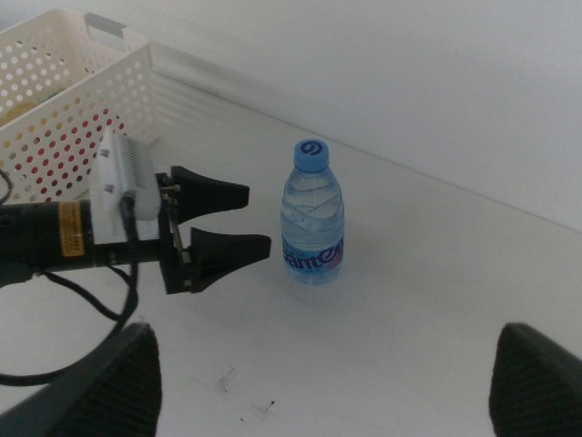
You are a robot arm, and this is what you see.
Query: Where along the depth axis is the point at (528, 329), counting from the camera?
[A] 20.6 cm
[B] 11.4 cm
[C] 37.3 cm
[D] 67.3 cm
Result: B
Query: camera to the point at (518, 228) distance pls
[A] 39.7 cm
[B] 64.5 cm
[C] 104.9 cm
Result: B
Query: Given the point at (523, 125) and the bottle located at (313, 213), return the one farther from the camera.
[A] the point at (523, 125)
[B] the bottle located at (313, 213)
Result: A
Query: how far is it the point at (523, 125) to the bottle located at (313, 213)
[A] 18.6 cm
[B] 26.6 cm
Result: B
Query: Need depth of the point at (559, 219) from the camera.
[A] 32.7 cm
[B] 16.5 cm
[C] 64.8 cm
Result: C
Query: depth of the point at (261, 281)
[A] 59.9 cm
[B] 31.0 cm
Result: A
